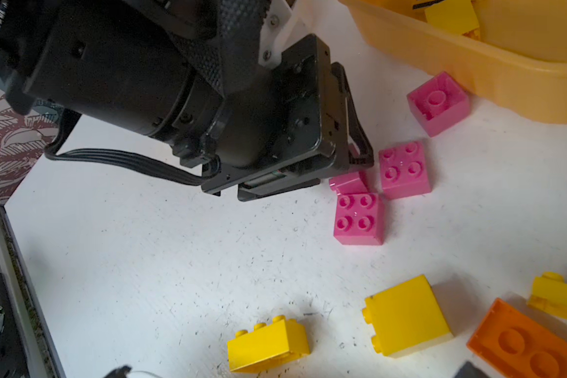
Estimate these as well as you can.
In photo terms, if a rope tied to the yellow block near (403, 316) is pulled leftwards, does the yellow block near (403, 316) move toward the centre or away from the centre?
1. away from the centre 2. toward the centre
2
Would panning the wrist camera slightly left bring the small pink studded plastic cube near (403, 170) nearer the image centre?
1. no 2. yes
1
